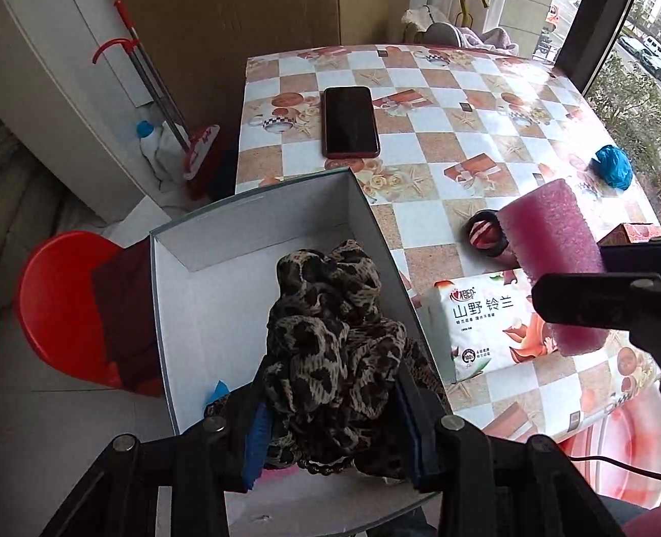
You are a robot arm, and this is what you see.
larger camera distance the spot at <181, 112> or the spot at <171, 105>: the spot at <181, 112>
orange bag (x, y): orange bag not found
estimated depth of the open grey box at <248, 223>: 31.1 cm
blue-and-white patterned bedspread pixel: no blue-and-white patterned bedspread visible
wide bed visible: no
